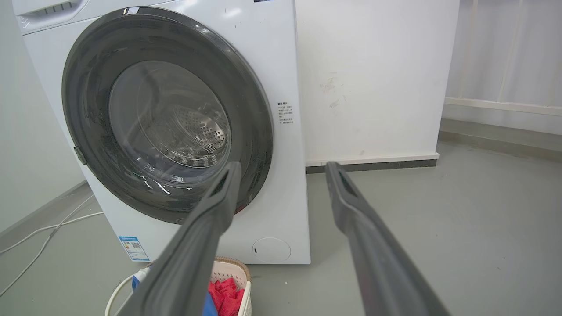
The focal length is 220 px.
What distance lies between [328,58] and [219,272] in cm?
90.9

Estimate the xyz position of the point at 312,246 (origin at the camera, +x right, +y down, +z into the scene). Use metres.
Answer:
(0.116, 0.314, 0.748)

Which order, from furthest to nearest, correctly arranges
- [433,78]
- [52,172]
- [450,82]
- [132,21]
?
[450,82] > [52,172] > [433,78] > [132,21]

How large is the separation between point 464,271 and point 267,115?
28.19 inches

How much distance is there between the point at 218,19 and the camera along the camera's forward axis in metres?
0.394

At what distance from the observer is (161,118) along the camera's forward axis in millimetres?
537

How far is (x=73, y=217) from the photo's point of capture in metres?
1.075

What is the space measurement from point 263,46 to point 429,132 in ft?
3.269

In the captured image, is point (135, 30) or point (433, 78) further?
point (433, 78)

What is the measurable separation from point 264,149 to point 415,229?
26.26 inches

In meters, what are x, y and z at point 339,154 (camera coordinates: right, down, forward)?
(0.314, -0.010, 1.130)

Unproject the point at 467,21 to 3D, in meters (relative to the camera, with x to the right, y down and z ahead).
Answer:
(1.112, -0.791, 1.211)

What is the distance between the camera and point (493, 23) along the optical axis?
1.124 metres

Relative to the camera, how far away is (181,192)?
547 millimetres

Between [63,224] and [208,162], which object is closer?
[208,162]

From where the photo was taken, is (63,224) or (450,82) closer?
(63,224)

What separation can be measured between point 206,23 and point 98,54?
227mm

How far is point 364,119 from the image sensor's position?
41.03 inches

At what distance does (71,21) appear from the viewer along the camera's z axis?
0.419 m

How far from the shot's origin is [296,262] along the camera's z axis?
0.659 metres

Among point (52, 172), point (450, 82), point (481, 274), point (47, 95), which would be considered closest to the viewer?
point (47, 95)

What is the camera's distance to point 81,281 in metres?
0.714

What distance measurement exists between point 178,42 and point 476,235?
1.017 m
